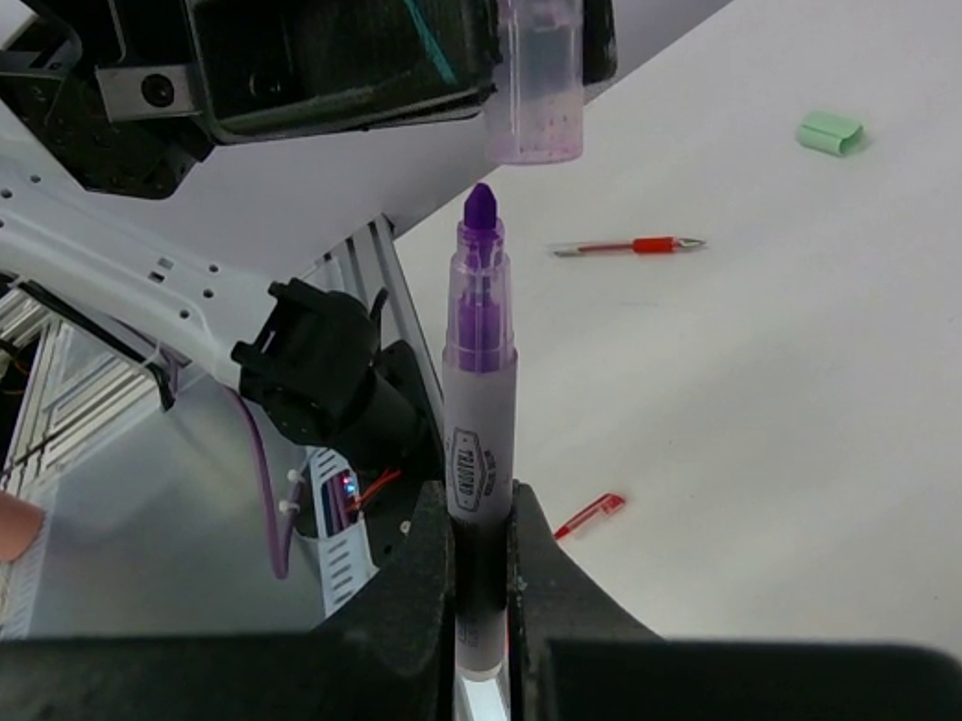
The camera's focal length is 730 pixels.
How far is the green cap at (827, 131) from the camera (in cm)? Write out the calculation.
Physical size: about 4.1 cm
Opposite edges: (801, 123), (859, 142)
Size in the image = sqrt((859 - 801)^2 + (142 - 123)^2) = 61 px
Distance from the camera = focal length * physical size / size in the image = 730 * 4.1 / 61 = 49.1 cm
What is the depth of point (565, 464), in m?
0.464
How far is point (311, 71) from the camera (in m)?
0.125
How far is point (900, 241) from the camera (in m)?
0.425
